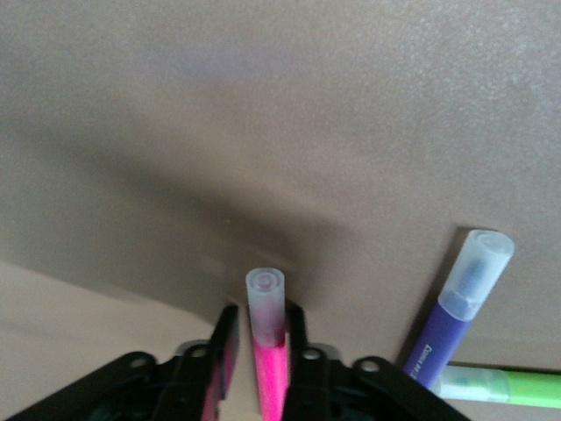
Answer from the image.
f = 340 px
What is the depth value of pixel 439,129? Use centimeters. Reply in plain English.
=> The camera is separated from pixel 439,129 by 10.3 centimeters.
Find the pink marker. Give the pixel, then the depth in centimeters.
=> 268,350, 15.4 centimeters
How far is pixel 157,251 from me, looking through this camera? Use centimeters. Reply in plain English.
=> Along the camera's viewing axis, pixel 157,251 is 13.7 centimeters out.
